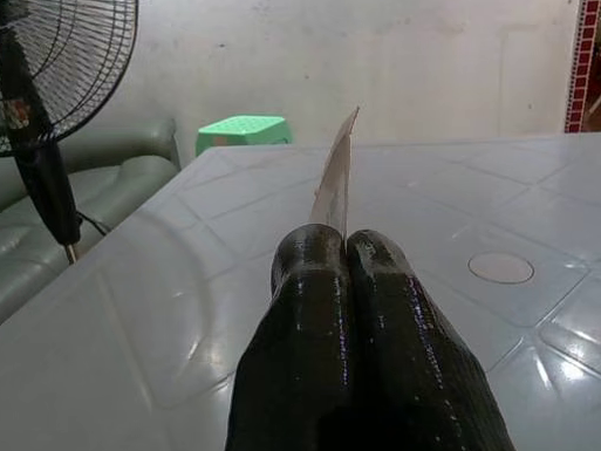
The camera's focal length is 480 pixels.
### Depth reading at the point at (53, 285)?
0.425 metres

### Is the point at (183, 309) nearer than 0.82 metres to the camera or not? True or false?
true

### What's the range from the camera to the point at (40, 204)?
0.746 metres

